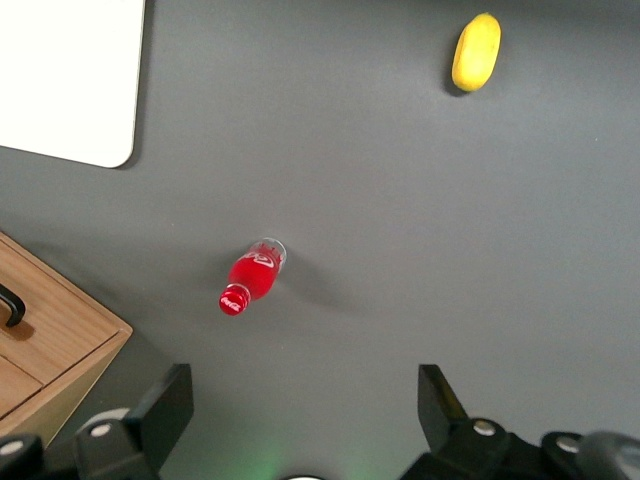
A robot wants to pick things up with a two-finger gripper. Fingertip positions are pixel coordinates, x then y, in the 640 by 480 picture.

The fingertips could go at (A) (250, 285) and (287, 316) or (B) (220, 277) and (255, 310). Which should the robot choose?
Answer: B

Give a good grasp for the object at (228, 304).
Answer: [[219, 281], [257, 306]]

